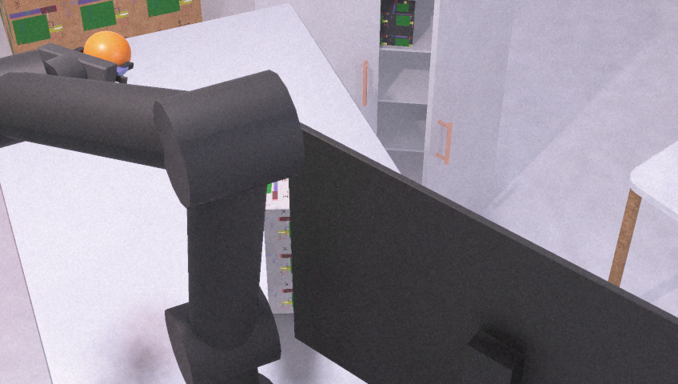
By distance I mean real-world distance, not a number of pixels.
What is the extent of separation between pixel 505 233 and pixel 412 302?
19.3 centimetres

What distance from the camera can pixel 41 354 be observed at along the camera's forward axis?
8.526 feet

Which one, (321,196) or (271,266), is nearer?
(321,196)

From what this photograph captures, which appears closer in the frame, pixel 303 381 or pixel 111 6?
pixel 303 381

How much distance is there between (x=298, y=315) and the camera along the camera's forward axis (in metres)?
1.403

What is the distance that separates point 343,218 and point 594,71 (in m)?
2.313

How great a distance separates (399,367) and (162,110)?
496mm

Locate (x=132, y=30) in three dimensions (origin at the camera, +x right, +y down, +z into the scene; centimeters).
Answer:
(-58.0, -45.4, 319.8)

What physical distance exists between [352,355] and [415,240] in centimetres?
25.9

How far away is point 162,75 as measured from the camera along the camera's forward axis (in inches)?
77.03

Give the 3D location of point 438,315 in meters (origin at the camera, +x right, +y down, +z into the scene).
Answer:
(0.106, 0.132, 1.215)

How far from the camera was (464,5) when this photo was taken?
236.7 centimetres

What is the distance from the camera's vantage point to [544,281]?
1.076 meters

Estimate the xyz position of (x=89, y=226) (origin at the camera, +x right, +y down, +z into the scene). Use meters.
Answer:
(-0.369, 0.051, 1.687)

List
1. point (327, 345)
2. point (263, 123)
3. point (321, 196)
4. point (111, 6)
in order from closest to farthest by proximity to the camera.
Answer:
point (263, 123) < point (321, 196) < point (327, 345) < point (111, 6)

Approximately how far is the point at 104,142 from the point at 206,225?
132mm

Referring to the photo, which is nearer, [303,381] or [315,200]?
[315,200]

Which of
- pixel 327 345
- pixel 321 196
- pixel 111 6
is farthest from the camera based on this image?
pixel 111 6

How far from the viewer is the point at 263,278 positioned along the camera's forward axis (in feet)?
5.289

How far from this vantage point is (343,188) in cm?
120.0

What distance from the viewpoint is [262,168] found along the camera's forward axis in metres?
0.982

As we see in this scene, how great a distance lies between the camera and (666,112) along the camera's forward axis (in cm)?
324.2

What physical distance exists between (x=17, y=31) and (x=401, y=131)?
107.1cm
